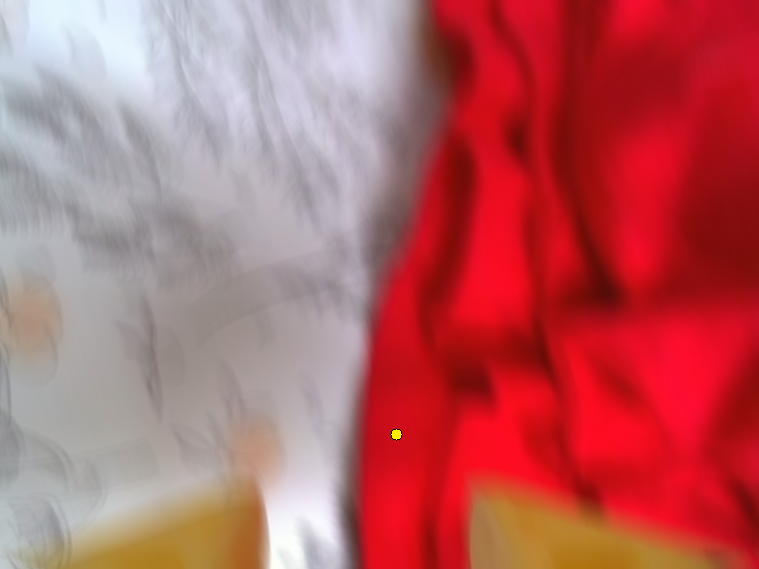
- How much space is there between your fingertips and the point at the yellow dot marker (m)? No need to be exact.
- I'd put it at 0.05 meters.
